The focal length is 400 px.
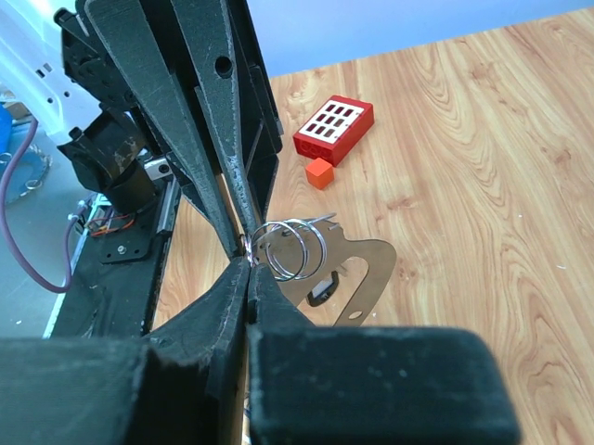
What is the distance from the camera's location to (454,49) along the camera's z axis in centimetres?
62.8

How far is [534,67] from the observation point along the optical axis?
564 millimetres

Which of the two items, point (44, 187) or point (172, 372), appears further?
point (44, 187)

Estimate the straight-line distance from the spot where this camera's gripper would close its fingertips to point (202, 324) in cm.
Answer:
6.2

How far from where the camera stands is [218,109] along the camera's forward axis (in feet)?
0.523

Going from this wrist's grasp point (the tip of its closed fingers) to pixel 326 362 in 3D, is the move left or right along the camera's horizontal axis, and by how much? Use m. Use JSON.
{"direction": "right", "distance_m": 0.020}

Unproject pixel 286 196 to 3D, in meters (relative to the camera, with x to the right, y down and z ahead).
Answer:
(-0.015, -0.034, 0.509)

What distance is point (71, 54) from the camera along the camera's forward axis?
284 mm

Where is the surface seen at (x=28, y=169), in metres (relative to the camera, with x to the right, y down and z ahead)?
(-0.473, -0.094, 0.662)

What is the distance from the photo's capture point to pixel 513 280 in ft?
1.260

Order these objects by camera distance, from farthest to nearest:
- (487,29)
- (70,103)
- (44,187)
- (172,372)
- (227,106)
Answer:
(487,29)
(44,187)
(70,103)
(227,106)
(172,372)

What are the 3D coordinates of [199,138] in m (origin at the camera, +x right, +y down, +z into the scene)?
(-0.040, -0.034, 0.160)

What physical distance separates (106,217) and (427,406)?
58.1cm

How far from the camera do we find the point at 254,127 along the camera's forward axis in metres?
0.194

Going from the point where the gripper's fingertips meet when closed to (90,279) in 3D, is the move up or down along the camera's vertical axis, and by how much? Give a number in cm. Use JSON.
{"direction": "down", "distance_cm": 5.5}

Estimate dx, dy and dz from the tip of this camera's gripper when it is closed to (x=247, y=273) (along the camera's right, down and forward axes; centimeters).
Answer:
(0.1, 0.0, -1.9)

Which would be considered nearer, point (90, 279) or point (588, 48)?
point (90, 279)

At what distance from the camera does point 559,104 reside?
0.510 m

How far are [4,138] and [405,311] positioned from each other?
2.590ft

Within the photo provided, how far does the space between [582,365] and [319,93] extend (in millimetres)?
476

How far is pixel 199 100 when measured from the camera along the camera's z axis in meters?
0.164

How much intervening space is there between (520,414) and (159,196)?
18.39 inches

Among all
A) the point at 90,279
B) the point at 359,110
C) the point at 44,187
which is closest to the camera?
the point at 90,279

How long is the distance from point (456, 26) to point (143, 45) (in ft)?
2.175

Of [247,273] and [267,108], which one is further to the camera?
[267,108]

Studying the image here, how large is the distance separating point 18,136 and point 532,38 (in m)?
0.910

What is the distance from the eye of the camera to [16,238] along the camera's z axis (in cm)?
56.0
